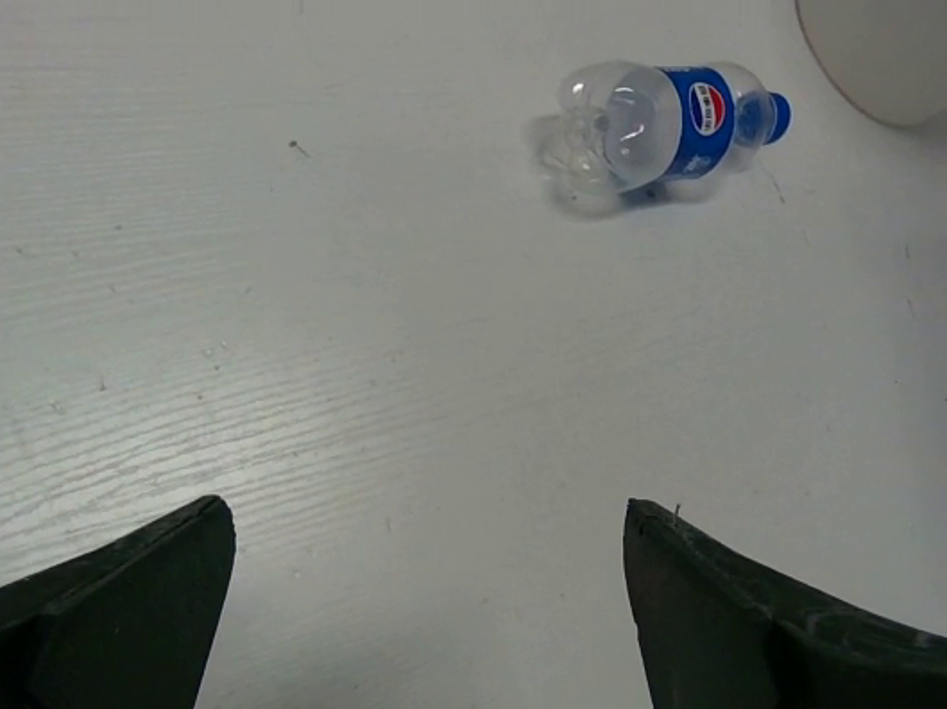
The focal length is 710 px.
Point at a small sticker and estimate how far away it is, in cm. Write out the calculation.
Position in the image: (708, 106)
Edge pixels: (708, 85), (708, 135)
Apparent span = 135 - 85 = 50 px
Actual span ≈ 2.5 cm
Distance = focal length * actual span / apparent span = 710 * 2.5 / 50 = 35.5 cm
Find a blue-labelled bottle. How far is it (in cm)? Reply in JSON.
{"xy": [639, 126], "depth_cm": 35.6}
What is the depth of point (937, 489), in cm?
45.9
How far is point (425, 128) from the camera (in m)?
0.35
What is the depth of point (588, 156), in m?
0.37
